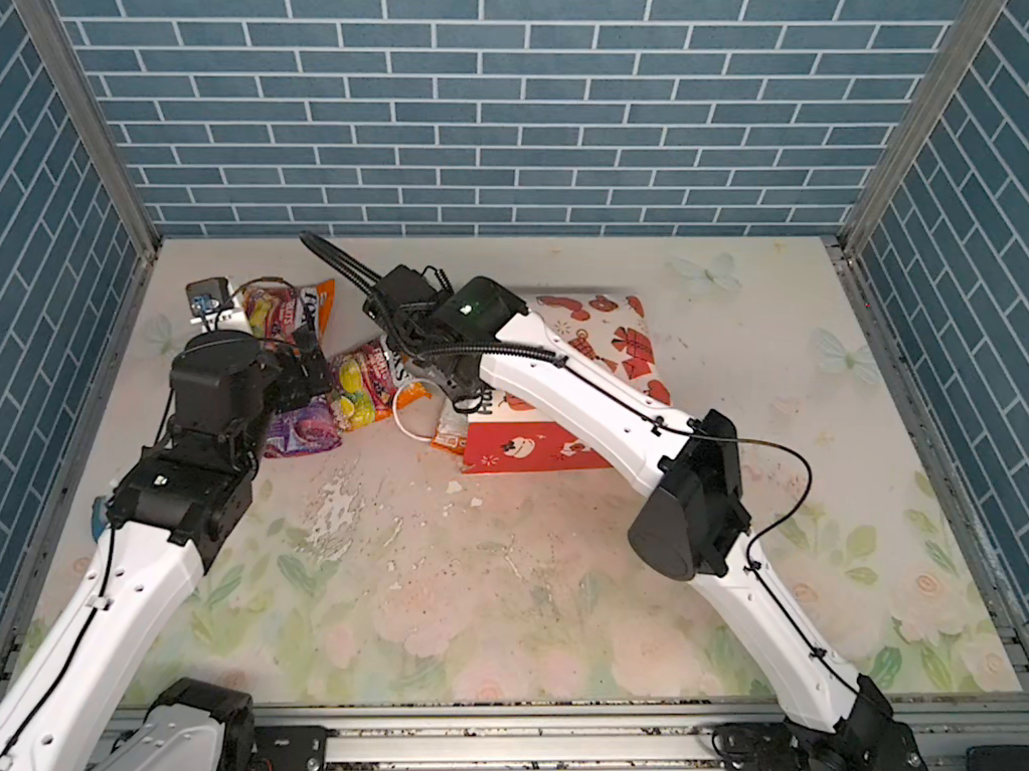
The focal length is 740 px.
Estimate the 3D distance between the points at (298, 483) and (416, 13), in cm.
63.6
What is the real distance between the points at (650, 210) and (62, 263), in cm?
90.8
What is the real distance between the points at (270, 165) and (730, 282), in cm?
76.5
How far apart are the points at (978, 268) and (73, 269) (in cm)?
124.7
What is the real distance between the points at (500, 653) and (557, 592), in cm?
9.6
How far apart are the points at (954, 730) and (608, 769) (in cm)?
37.4
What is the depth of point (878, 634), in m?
0.844
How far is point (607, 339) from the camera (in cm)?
93.7
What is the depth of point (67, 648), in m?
0.453
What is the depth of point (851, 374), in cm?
108.7
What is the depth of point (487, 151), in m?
1.153
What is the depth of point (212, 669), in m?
0.823
